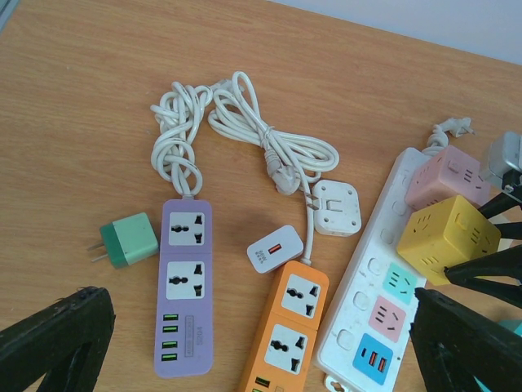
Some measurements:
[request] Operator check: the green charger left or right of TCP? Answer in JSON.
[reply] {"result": "left"}
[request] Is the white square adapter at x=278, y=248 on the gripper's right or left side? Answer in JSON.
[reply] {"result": "right"}
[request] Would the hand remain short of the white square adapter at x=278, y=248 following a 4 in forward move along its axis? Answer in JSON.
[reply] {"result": true}
